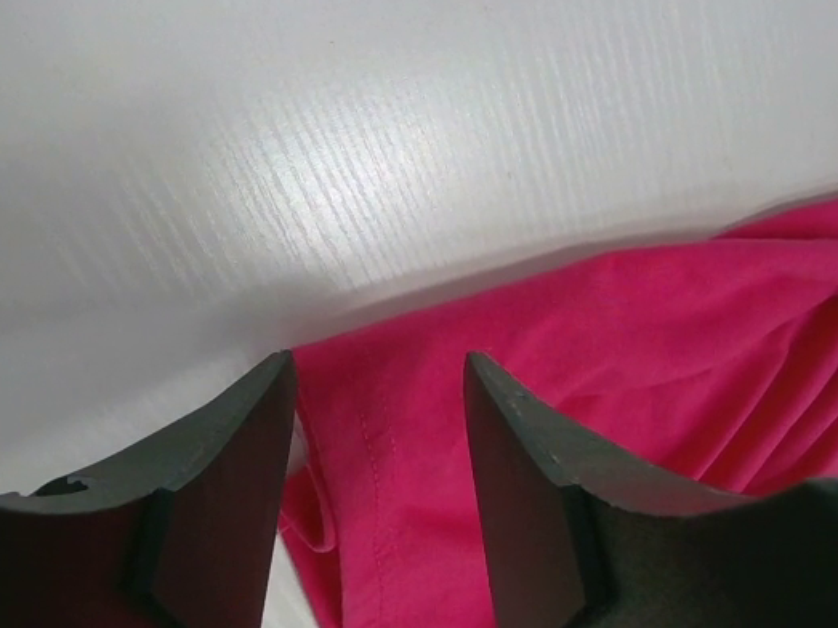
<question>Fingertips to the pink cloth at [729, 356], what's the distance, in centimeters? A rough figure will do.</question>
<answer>16</answer>
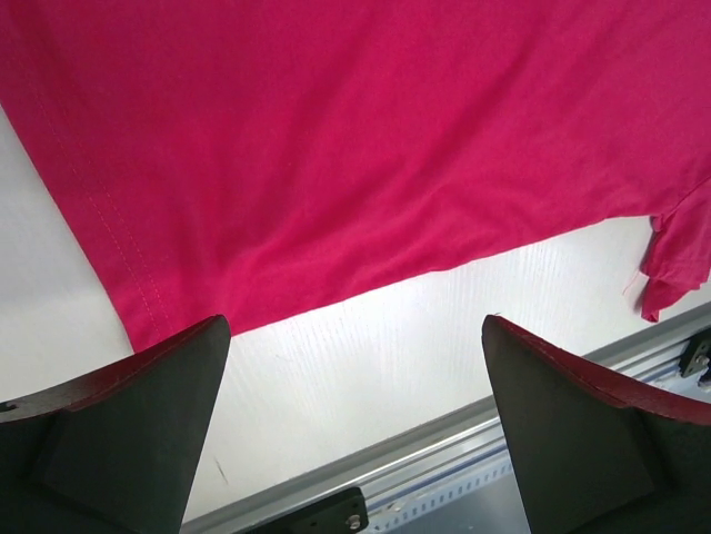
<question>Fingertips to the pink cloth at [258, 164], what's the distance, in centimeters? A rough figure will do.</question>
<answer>9</answer>
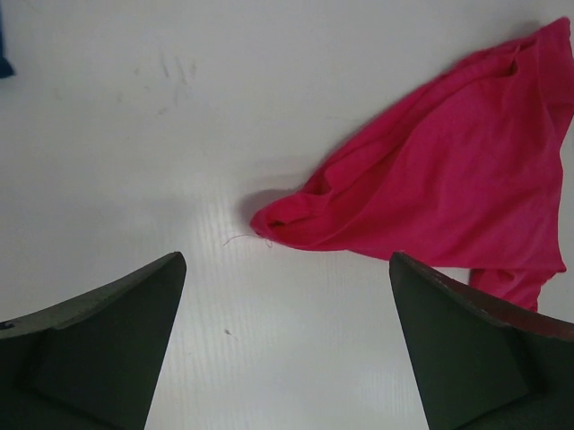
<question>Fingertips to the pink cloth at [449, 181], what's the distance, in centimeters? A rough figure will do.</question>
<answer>31</answer>
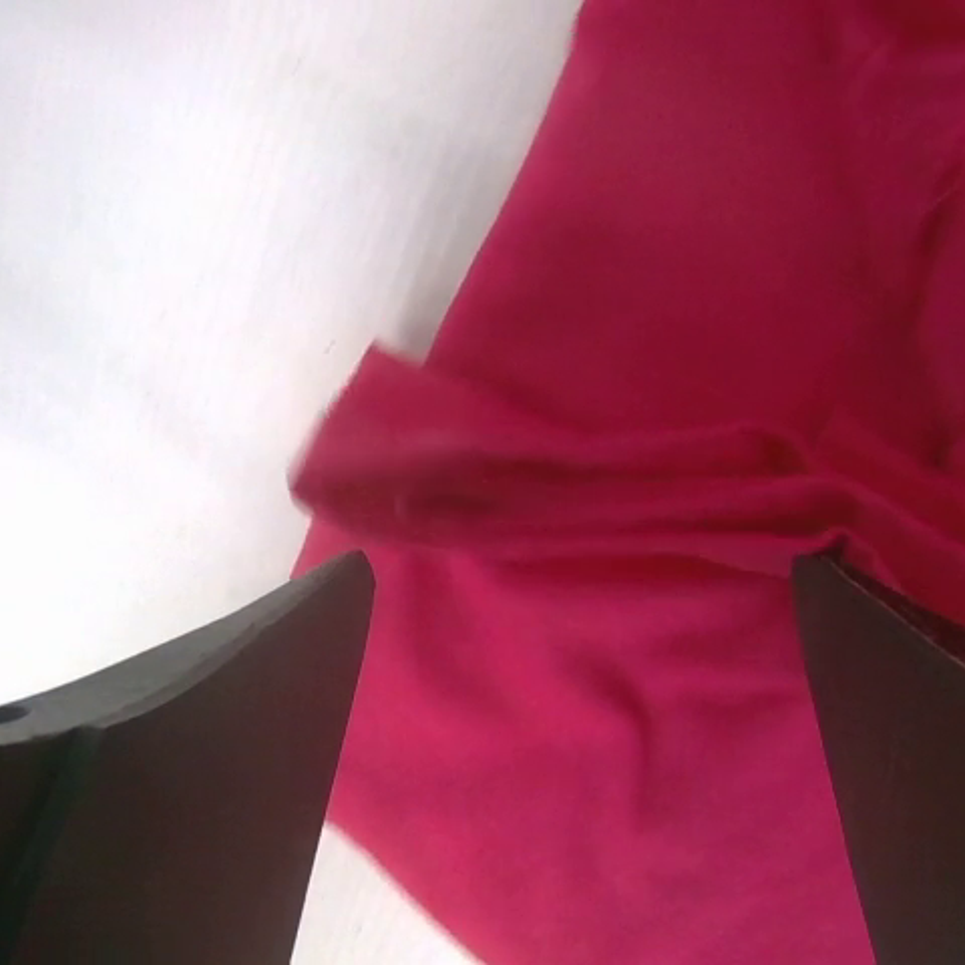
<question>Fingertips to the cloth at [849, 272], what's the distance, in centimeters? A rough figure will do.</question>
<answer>8</answer>
